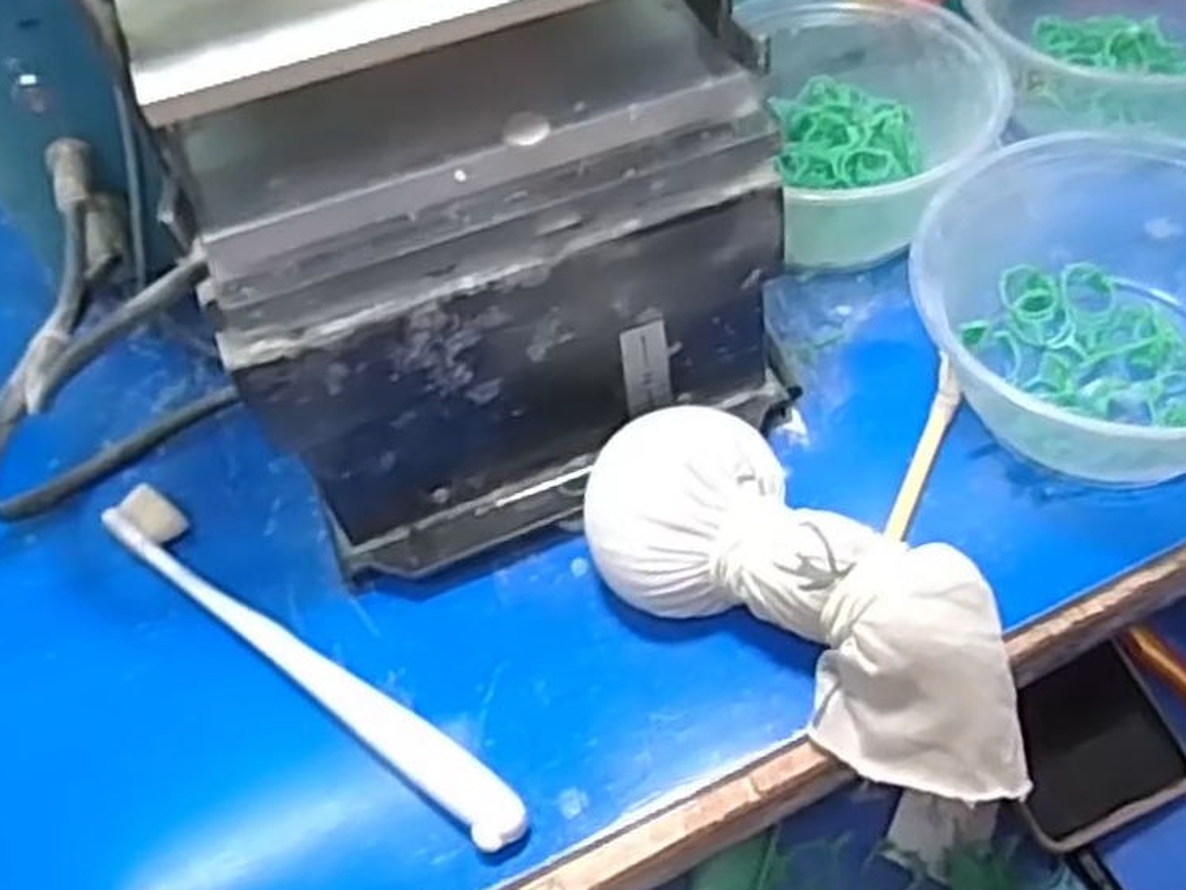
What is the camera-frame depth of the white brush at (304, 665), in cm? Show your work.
Opposite edges: (122, 499), (522, 841)
True size across the line of sight ≈ 16.1 cm
Size in pixels = sqrt((522 - 122)^2 + (841 - 499)^2) = 526 px
Focal length ≈ 1110 px
Depth = focal length * true size / size in pixels = 1110 * 16.1 / 526 = 34.0 cm
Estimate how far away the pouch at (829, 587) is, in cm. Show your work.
Opposite edges: (590, 469), (1026, 761)
True size across the line of sight ≈ 15.6 cm
Size in pixels = sqrt((1026 - 590)^2 + (761 - 469)^2) = 525 px
Depth = focal length * true size / size in pixels = 1110 * 15.6 / 525 = 33.0 cm
